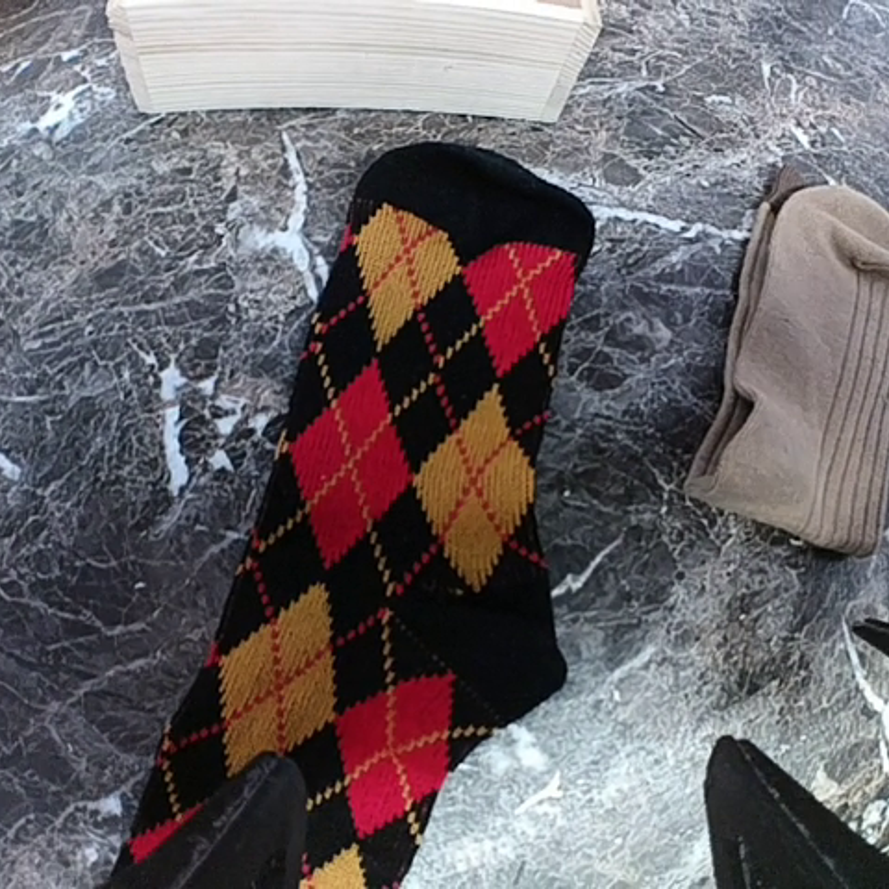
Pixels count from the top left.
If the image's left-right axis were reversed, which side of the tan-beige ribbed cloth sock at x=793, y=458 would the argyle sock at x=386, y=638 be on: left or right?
right
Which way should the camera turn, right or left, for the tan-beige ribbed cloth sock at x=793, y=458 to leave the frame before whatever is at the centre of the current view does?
left
